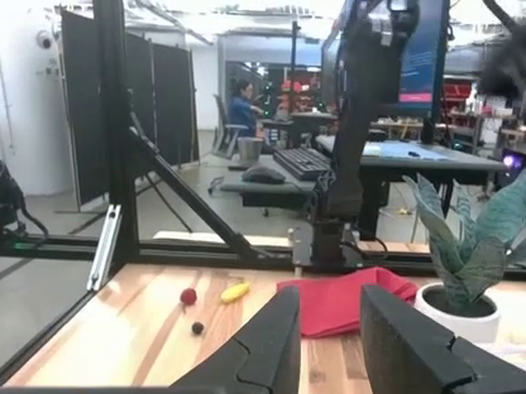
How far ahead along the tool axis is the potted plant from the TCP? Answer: Roughly 301mm
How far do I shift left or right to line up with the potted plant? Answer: Right: 183mm
